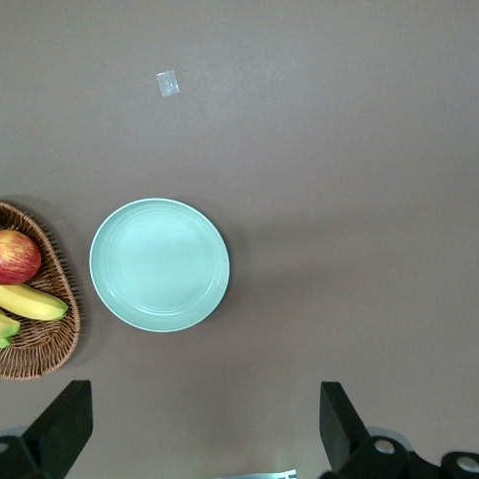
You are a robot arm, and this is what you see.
In the image, the sideways direction toward the plate at (159,256) for the gripper is left.
As viewed by the camera, the gripper fingers sit, relative to the red-yellow apple, on the right.
